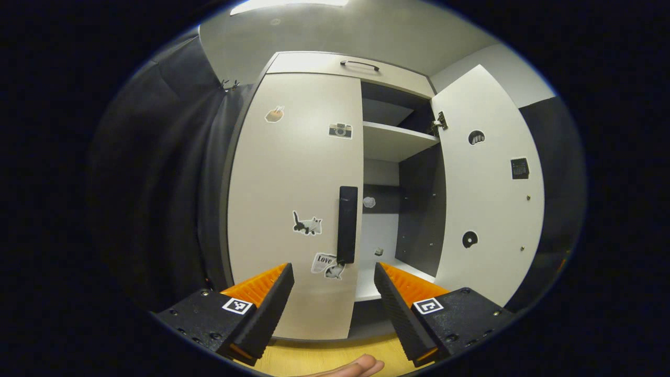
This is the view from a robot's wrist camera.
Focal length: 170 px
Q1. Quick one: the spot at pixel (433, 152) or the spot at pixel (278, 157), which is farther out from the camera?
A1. The spot at pixel (433, 152)

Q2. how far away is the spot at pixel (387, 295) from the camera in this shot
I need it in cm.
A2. Roughly 9.6 cm

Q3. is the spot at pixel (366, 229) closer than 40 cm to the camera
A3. No

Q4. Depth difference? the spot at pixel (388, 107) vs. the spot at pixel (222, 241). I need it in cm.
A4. Roughly 22.3 cm

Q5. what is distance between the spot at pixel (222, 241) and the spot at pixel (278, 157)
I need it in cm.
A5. Roughly 20.7 cm

